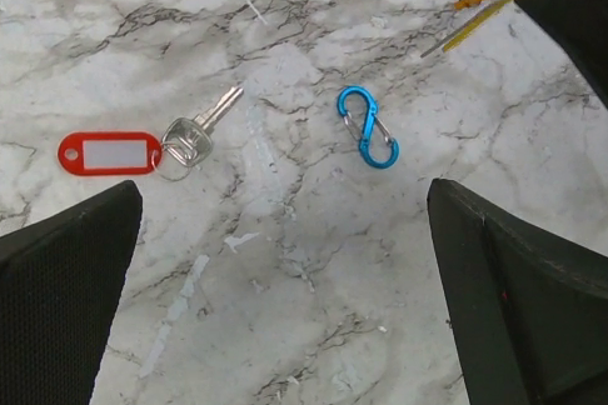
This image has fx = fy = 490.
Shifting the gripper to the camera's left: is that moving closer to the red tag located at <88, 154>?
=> yes
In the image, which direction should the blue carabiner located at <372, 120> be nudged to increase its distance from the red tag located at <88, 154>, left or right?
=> right
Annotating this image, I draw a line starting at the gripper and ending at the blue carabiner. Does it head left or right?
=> right
